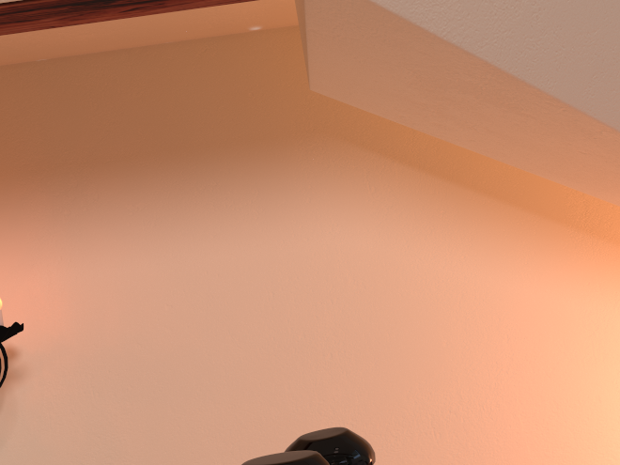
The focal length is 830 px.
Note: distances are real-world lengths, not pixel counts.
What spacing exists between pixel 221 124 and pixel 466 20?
4.54 feet

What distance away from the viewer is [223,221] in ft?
8.64

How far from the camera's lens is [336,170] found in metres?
2.65

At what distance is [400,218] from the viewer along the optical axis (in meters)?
2.63

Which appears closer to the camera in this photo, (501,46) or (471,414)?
(501,46)

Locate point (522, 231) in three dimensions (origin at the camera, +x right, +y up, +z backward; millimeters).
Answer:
(667, 2, -2617)

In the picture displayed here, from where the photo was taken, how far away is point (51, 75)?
2.70 meters

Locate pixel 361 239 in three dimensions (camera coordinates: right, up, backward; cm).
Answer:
(16, -2, -262)

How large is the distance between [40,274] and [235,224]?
0.64 meters

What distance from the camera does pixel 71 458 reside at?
102 inches

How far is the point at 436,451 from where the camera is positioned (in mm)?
2574

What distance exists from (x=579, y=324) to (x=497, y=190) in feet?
1.60

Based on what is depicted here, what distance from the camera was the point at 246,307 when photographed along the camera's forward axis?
2.61 metres

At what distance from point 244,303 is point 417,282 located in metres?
0.55

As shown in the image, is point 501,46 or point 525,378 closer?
point 501,46

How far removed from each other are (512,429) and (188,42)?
160 cm

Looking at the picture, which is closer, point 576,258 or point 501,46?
point 501,46

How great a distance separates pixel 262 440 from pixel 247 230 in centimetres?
66

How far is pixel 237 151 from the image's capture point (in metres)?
2.66

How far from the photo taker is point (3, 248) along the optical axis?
264 cm

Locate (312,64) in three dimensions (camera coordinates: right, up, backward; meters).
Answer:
(0.01, 0.38, -1.87)
